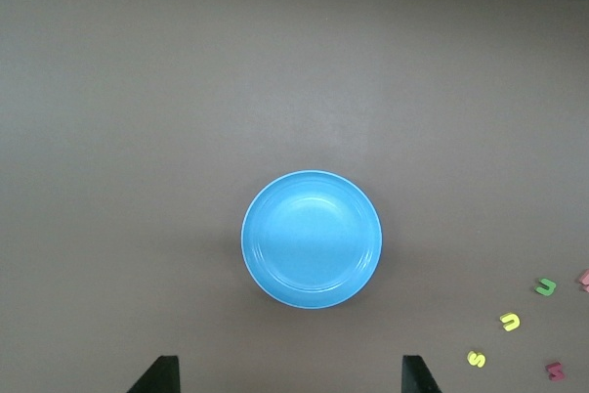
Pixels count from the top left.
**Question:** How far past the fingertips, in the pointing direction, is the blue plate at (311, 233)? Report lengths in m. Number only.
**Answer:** 0.387

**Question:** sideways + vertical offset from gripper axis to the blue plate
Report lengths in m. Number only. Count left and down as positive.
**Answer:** [-0.003, -0.010]

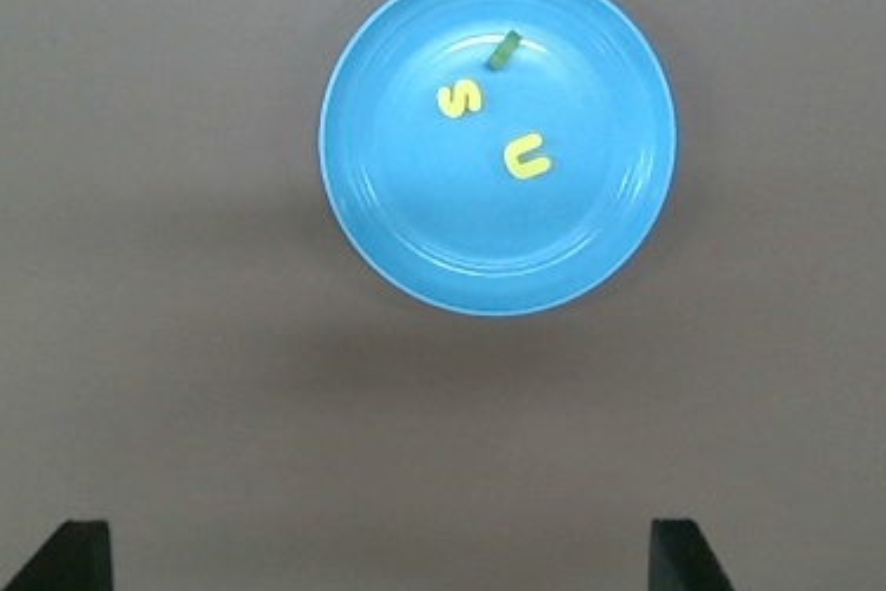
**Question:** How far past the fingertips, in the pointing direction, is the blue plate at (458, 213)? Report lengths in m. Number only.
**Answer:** 0.369

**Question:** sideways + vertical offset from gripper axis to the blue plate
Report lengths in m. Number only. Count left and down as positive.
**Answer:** [-0.020, -0.019]

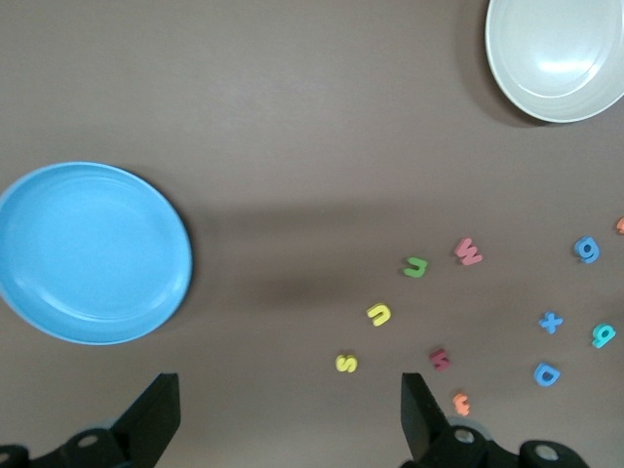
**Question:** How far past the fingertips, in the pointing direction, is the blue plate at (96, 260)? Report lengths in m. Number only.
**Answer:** 0.247

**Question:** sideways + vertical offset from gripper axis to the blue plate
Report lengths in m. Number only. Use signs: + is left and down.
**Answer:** [+0.229, -0.016]

